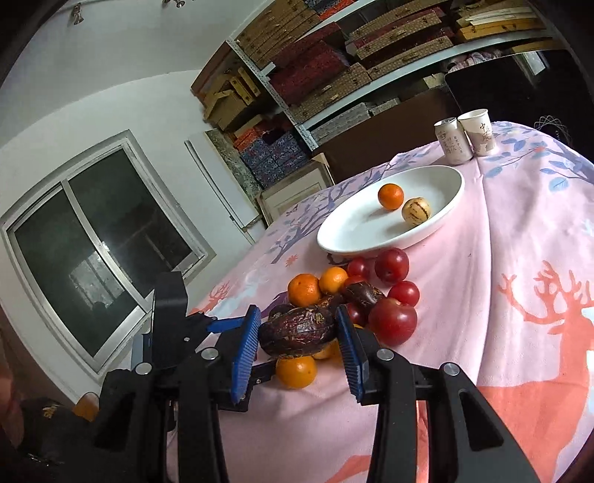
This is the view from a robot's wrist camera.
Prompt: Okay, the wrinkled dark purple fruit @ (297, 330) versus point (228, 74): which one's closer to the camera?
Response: The wrinkled dark purple fruit @ (297, 330).

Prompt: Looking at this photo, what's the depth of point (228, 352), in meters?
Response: 0.080m.

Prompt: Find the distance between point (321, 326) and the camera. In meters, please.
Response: 0.108m.

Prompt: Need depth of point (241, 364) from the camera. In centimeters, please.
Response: 7.7cm.

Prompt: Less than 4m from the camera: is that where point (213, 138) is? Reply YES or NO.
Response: YES.

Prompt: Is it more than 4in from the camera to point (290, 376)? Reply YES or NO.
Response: YES.

